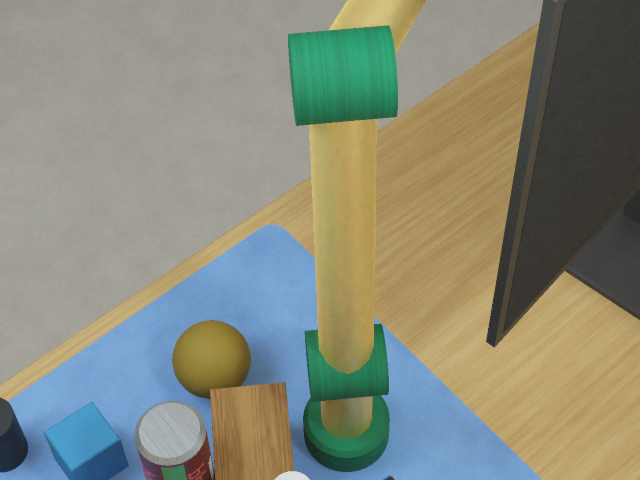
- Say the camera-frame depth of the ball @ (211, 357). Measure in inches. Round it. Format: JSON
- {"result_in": 43}
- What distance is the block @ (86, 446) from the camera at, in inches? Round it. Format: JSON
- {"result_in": 42}
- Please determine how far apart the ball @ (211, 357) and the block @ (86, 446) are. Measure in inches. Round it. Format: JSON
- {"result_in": 5}
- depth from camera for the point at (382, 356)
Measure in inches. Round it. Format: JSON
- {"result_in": 39}
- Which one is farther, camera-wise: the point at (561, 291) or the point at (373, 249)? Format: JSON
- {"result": "point at (561, 291)"}
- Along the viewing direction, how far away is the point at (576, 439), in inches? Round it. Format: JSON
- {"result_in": 44}
